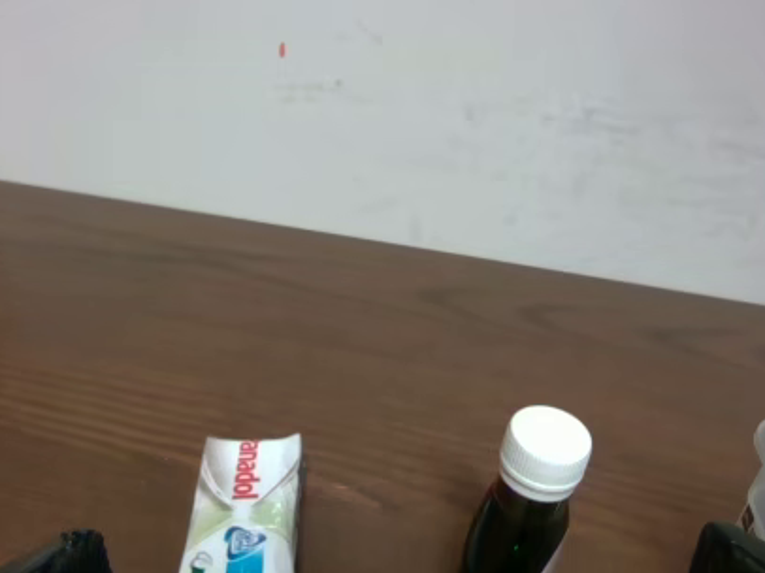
> Quick check: is the dark bottle at (519,528) more than 65 millimeters away from the fingertips on the gripper, as the crow flies? Yes or no?
Yes
> Should the robot move its gripper left or right to get away from the white cap at (547,440)?
Left
> Image-space vertical direction needed to move the white cap at (547,440) onto the dark bottle at (519,528): up or down?
Down
